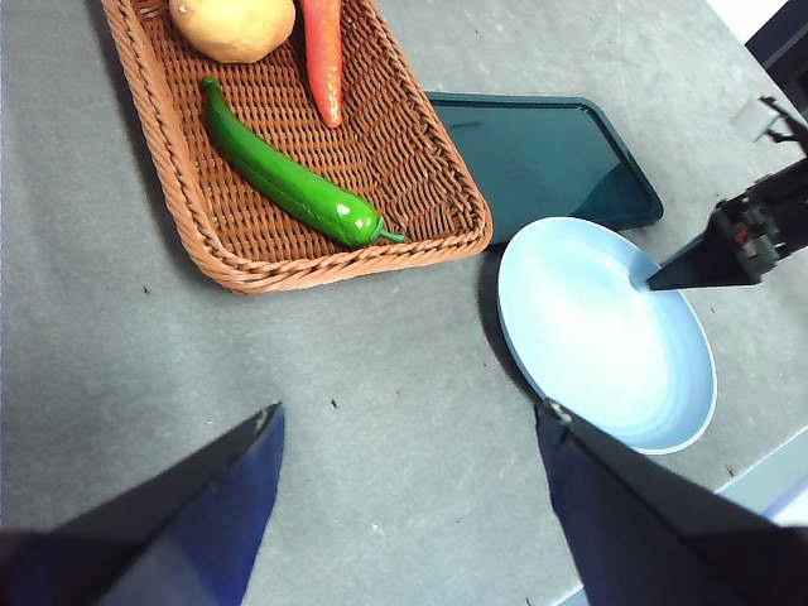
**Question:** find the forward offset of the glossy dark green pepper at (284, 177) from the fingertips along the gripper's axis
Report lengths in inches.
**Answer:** 9.4

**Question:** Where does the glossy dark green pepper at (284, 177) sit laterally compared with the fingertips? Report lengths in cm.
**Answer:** left: 7.9

